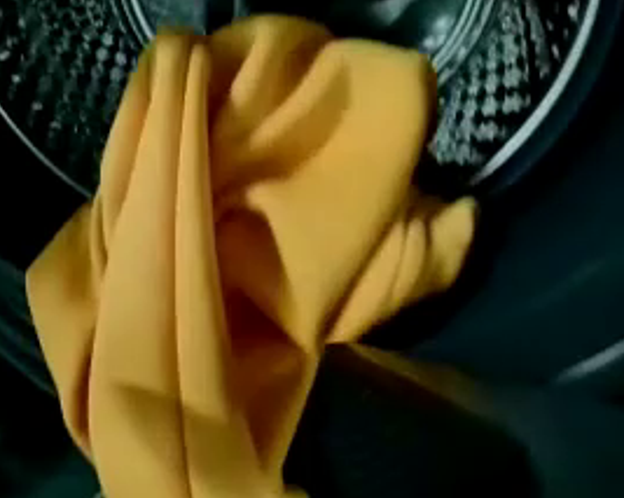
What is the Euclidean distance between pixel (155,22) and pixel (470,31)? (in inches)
17.2 inches
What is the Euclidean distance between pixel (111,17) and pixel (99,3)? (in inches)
1.1 inches
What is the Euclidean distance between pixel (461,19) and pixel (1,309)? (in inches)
22.3 inches
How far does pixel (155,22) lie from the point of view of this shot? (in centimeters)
42.2 centimeters
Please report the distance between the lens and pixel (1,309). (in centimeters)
17.1 centimeters
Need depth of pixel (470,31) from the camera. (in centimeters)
42.1 centimeters
